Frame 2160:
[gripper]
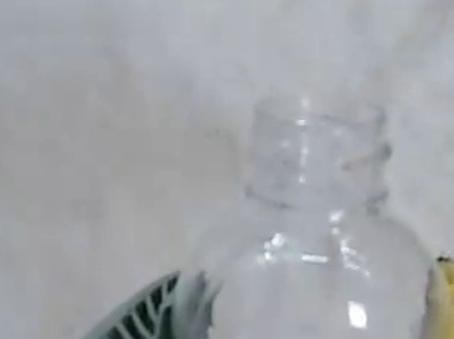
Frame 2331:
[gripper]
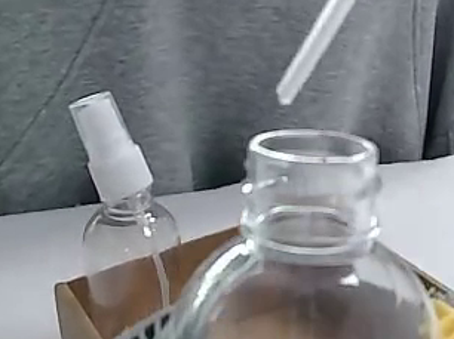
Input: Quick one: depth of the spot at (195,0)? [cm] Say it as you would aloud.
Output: forty-nine centimetres
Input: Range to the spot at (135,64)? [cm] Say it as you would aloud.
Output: fifty centimetres
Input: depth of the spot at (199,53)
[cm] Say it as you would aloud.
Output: fifty-one centimetres
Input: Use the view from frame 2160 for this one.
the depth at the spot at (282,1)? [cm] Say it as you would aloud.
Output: nineteen centimetres
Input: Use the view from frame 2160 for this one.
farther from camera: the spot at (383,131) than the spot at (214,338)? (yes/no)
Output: yes
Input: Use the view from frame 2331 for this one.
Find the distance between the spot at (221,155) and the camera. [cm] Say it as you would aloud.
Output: fifty-six centimetres
